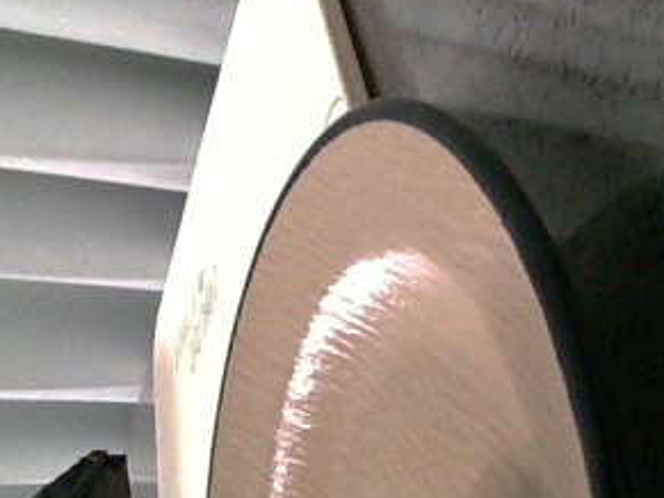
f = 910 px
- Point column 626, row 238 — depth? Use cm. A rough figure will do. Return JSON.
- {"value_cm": 18}
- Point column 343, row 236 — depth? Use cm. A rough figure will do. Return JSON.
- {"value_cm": 23}
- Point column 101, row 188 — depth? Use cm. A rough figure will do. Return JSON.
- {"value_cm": 71}
